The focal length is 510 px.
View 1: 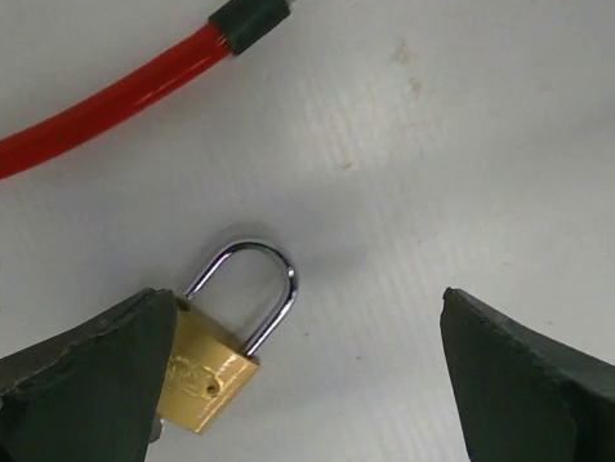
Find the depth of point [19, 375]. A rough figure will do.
about 81mm
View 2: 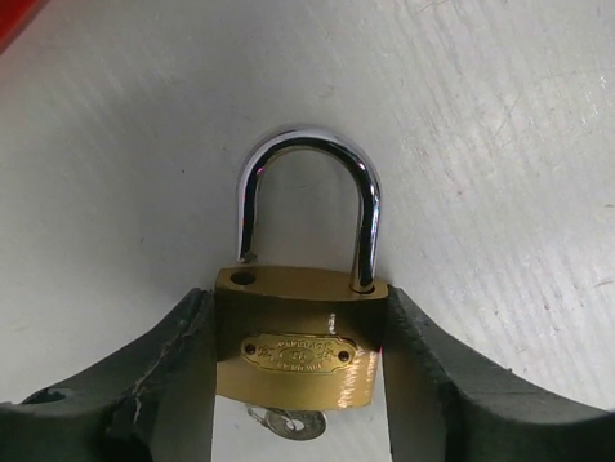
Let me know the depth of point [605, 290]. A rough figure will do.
about 151mm
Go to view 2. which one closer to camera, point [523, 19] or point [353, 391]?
point [523, 19]
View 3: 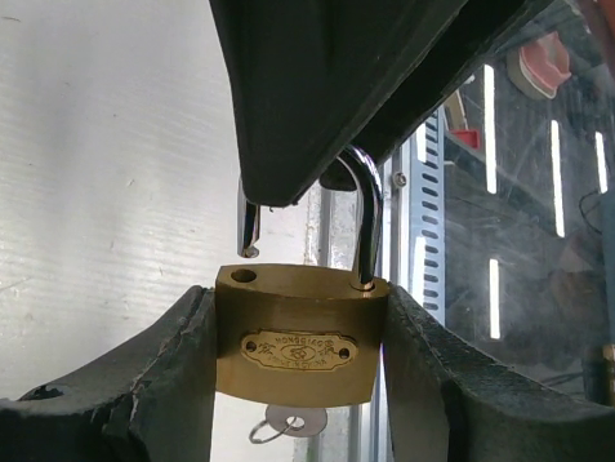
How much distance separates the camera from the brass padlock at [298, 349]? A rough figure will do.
about 137mm
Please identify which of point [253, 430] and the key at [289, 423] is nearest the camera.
the key at [289, 423]
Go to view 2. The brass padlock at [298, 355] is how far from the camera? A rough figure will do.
about 137mm
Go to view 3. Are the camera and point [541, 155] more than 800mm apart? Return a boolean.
false
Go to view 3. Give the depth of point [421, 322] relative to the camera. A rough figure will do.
about 111mm
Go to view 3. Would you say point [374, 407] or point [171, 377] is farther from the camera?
point [374, 407]
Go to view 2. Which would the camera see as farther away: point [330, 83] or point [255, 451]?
point [255, 451]
